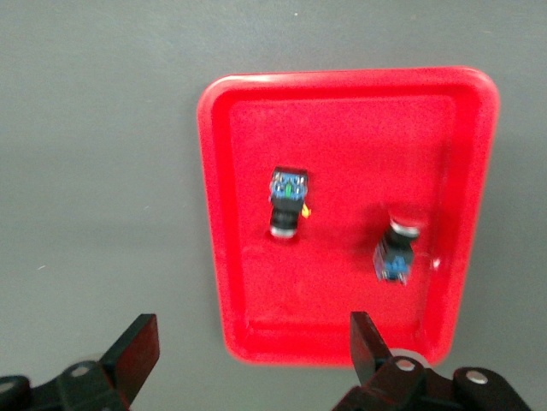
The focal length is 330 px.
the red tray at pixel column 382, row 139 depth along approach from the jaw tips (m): 0.174
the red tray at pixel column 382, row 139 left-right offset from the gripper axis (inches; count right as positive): 4.5
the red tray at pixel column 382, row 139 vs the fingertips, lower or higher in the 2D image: higher
